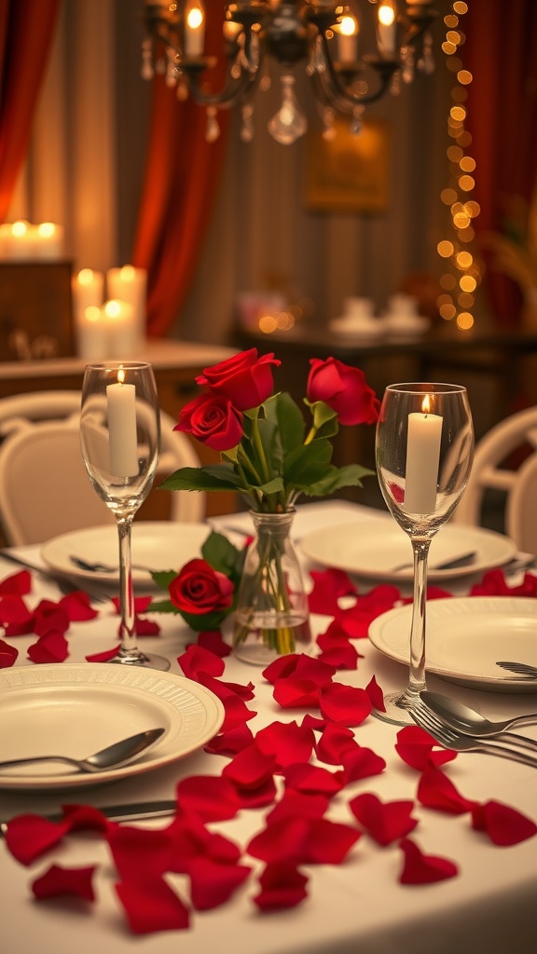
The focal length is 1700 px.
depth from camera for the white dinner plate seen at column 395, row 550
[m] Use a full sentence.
The estimated depth of the white dinner plate seen at column 395, row 550 from the camera is 1.70m.

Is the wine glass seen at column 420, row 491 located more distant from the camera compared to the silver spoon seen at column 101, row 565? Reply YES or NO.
NO

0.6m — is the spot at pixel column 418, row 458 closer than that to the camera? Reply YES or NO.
NO

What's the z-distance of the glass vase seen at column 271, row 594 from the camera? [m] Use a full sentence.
Seen from the camera, the glass vase seen at column 271, row 594 lies at a depth of 1.37m.

